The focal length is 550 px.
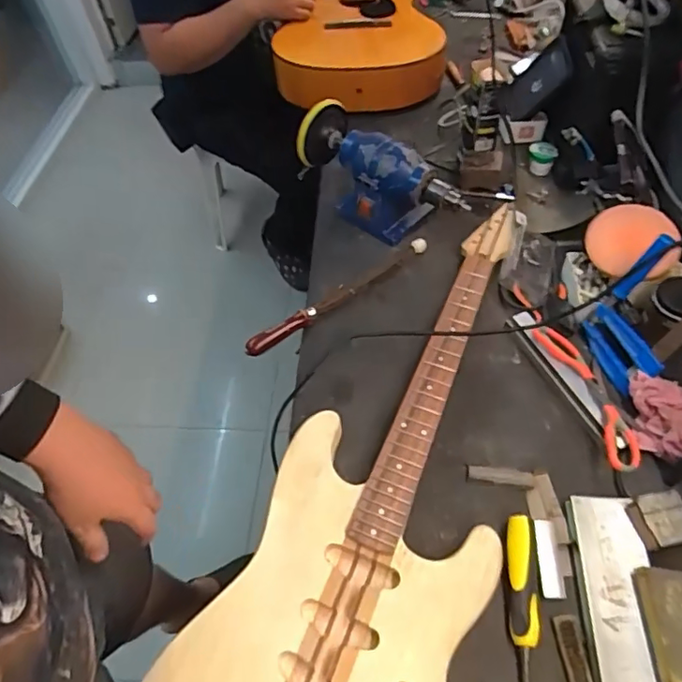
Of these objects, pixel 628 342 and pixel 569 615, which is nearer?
pixel 569 615

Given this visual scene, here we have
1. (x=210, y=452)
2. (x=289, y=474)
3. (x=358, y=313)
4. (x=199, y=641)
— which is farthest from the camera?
(x=210, y=452)

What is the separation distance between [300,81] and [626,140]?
2.236 ft

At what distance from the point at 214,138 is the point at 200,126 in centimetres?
4.5

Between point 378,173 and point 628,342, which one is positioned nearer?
point 628,342

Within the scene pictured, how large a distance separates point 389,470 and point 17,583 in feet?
1.31

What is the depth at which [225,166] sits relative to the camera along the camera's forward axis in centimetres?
202.5

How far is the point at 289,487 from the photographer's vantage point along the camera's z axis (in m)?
0.67

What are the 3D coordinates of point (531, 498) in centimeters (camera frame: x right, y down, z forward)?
(23.3, 19.0, 67.3)

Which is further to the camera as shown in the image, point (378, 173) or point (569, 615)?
point (378, 173)

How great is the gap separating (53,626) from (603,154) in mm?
992

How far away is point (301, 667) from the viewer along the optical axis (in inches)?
22.67

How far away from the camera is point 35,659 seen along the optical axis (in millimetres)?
359

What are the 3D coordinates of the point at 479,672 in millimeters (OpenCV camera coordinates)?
(142, 335, 578)

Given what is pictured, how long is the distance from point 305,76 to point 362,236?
0.45 metres

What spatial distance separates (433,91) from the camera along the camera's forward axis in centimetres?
118.9

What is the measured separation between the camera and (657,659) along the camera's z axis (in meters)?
0.54

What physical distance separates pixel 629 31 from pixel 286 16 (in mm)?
800

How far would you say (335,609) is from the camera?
23.77 inches

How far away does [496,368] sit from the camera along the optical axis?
0.79 metres

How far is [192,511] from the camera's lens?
153.0 cm

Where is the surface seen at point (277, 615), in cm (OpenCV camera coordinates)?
(-6.5, 28.5, 59.8)

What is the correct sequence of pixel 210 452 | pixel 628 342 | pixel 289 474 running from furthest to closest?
1. pixel 210 452
2. pixel 628 342
3. pixel 289 474
